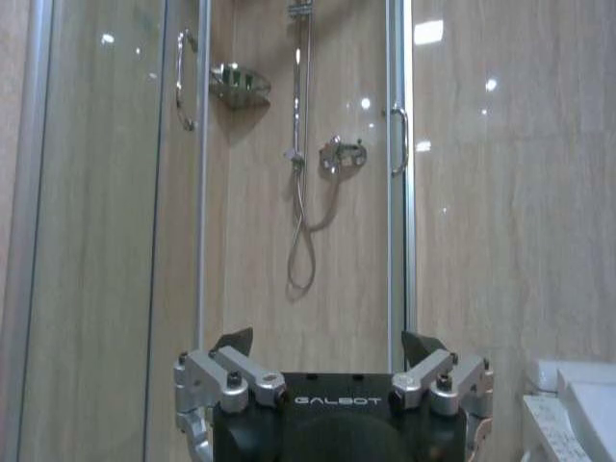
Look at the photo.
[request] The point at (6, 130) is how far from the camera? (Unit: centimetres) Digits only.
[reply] 68.0
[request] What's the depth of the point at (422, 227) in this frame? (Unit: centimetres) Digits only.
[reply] 121.5
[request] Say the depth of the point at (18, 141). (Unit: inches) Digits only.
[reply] 27.5
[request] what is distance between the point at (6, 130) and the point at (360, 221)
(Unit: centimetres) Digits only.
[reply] 105.1
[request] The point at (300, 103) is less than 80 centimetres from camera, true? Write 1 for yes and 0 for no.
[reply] 0
